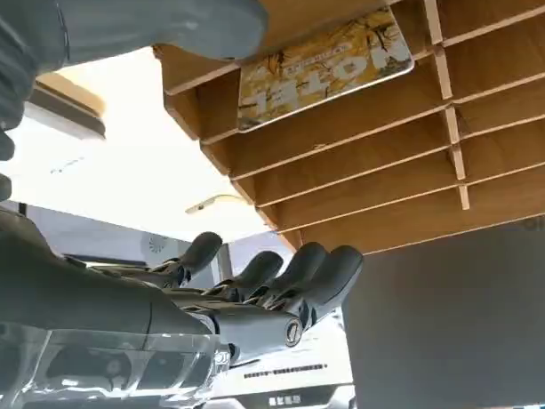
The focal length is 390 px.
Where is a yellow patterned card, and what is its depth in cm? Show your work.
Pixel: (324, 64)
Endpoints: (238, 98), (404, 36)
Size in the image = sqrt((404 - 238)**2 + (98 - 36)**2) = 177 px
Physical size ~ 5.4 cm
Depth = focal length * physical size / size in the image = 390 * 5.4 / 177 = 11.9 cm
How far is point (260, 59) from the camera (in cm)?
13.9
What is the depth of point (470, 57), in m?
0.154
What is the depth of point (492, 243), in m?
0.287
